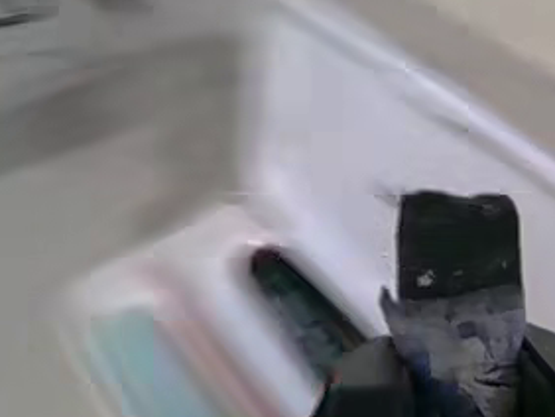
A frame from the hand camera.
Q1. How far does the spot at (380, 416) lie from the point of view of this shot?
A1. 7.0 centimetres.

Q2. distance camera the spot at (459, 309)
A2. 8.6 centimetres.

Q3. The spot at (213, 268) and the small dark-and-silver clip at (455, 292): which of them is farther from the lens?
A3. The spot at (213, 268).

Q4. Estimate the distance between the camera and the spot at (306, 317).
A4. 28.9 centimetres.

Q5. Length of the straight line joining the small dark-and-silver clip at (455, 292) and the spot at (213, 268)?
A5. 24.2 centimetres.

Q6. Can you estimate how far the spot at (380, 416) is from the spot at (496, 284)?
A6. 2.6 centimetres.

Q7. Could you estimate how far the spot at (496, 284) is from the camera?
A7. 8.7 centimetres.

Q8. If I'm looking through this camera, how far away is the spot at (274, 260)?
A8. 31.6 centimetres.

